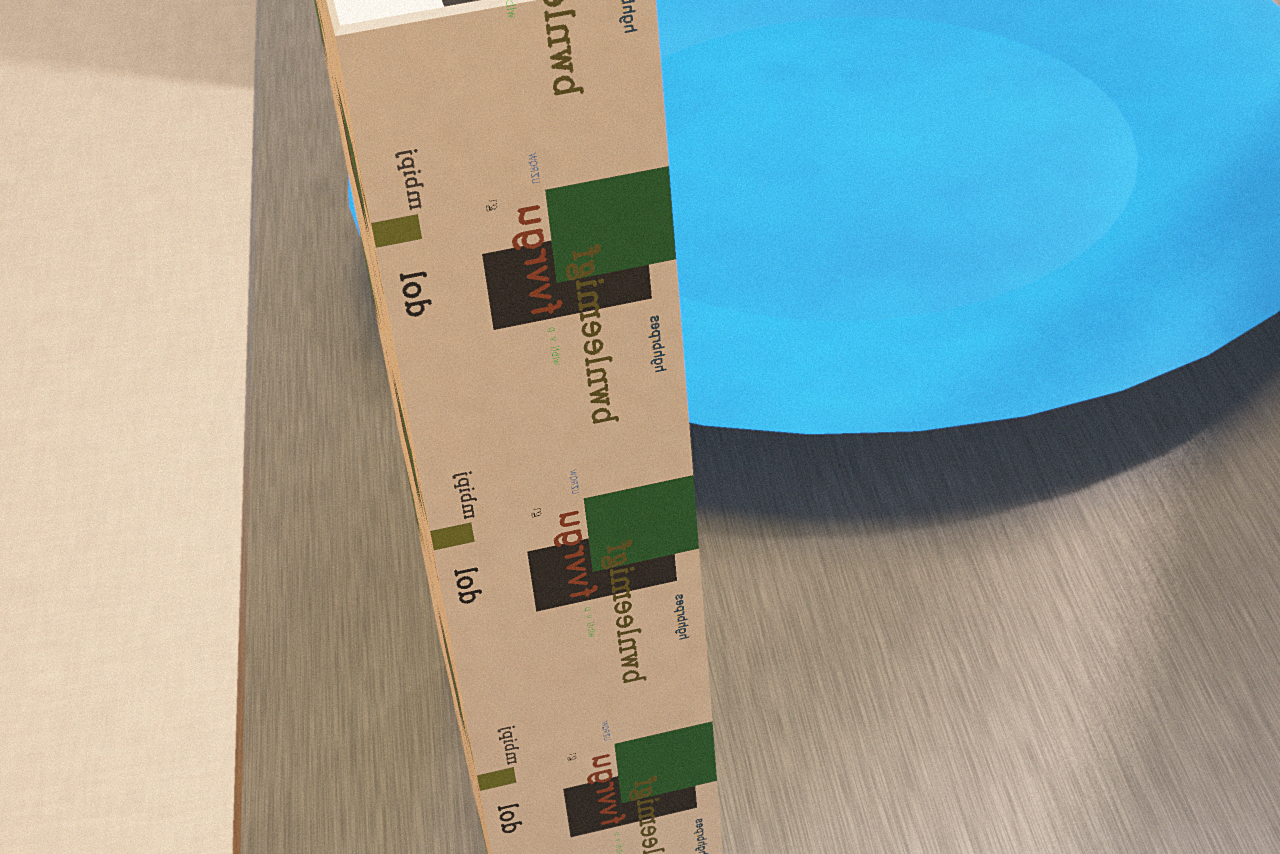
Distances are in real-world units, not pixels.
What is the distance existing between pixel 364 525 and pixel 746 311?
0.358 ft

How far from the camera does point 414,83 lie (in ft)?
0.764

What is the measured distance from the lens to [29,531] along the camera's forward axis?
185.7 centimetres

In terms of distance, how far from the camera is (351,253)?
1.724 ft

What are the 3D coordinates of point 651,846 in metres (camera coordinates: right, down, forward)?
(0.002, 0.068, 0.326)

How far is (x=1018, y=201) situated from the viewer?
0.513 m

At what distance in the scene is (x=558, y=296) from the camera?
10.07 inches

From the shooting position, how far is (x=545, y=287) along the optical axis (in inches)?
10.02

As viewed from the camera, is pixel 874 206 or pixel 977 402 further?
pixel 874 206

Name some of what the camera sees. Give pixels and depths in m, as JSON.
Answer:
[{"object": "plate", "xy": [963, 201], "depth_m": 0.515}]

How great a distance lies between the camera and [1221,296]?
46.0 cm

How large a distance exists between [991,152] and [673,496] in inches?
11.00

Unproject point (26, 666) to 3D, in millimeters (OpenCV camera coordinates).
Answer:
(-527, 206, 1718)

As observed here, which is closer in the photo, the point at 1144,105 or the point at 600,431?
the point at 600,431

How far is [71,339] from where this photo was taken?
2092 mm

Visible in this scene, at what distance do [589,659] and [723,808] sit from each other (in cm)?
8.6

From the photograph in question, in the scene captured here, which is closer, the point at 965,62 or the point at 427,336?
the point at 427,336

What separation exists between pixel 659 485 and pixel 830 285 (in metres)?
0.221
